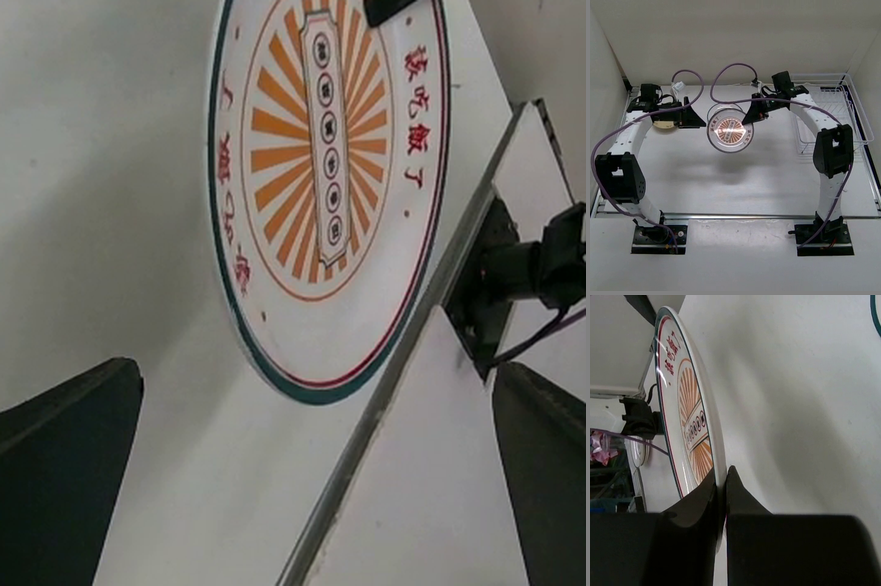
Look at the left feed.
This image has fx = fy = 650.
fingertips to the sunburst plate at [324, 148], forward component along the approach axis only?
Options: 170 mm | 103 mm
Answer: 103 mm
